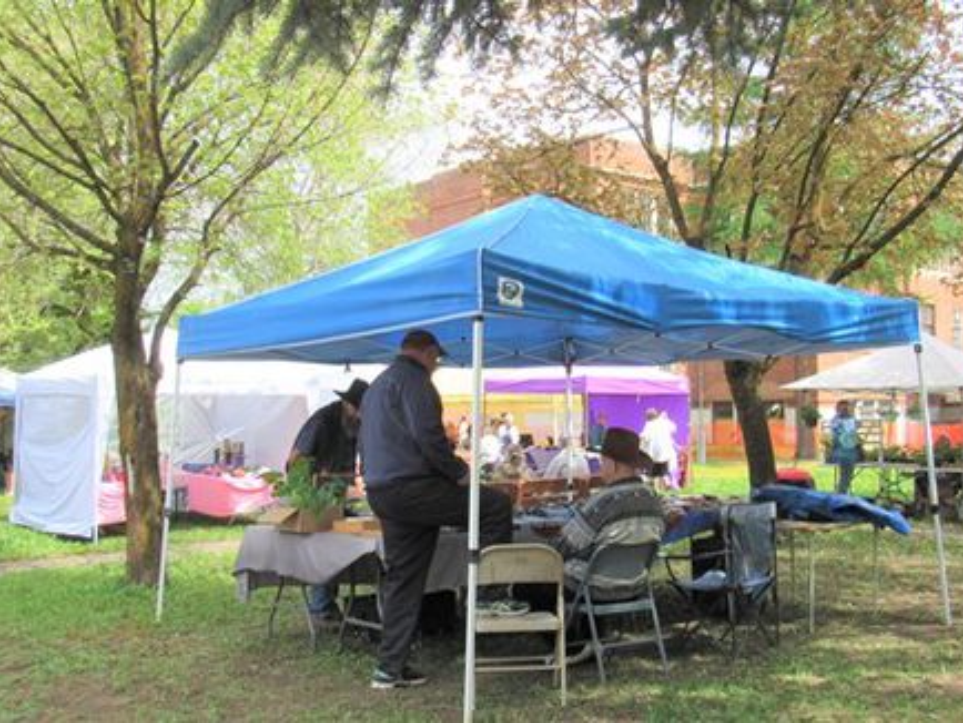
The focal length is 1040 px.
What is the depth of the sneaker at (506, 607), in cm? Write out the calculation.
Edges: (475, 608), (530, 607)
True span parallel to the image plane ~ 29.2 cm
Span in the image = sqrt((530 - 475)**2 + (608 - 607)**2) = 55 px
Distance from the camera = focal length * true span / span in the image = 1040 * 29.2 / 55 = 552.1 cm
